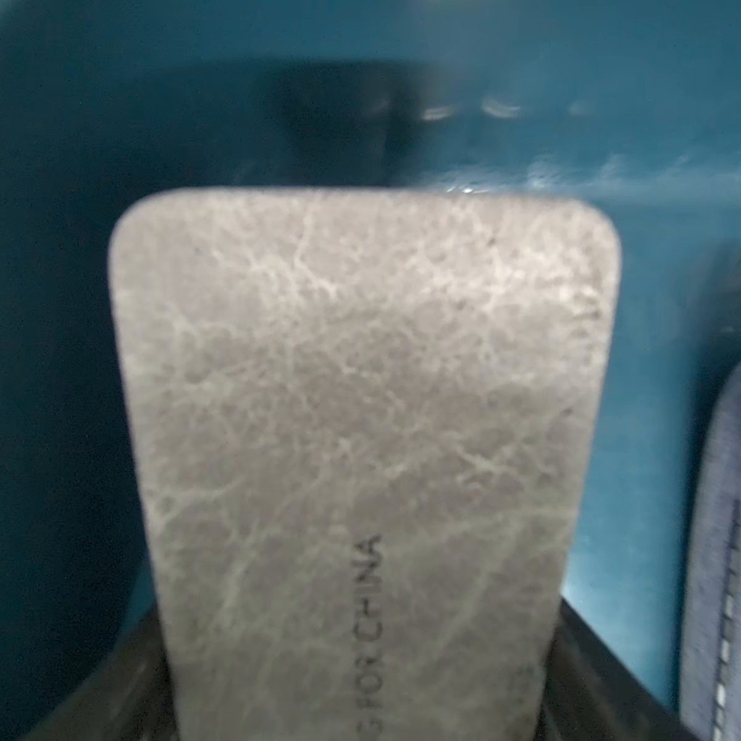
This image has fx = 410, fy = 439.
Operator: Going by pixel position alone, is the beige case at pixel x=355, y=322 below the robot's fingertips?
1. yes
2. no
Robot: 2
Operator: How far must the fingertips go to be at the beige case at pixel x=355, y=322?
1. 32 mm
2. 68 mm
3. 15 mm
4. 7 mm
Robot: 2
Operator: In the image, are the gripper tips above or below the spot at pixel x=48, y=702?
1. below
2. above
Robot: 2
